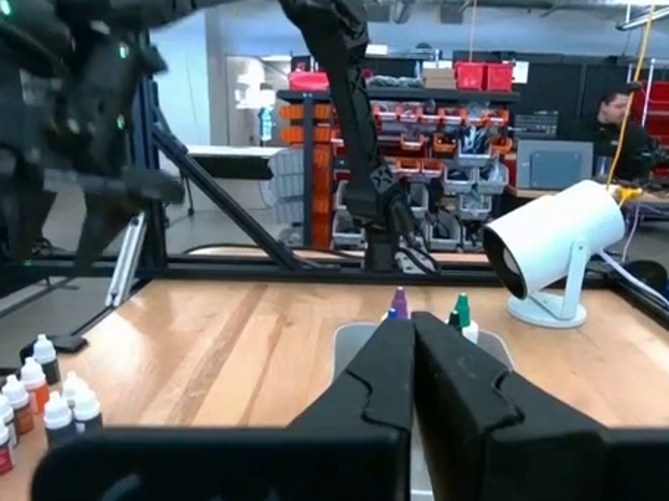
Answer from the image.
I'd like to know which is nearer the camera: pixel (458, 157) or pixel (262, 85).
Closer: pixel (458, 157)
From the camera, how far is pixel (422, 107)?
I'd say 2.2 m.
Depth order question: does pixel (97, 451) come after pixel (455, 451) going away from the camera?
no
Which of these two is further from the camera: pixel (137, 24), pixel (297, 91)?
Pixel (297, 91), it's more distant.
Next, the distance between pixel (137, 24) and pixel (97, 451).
approx 0.5 m
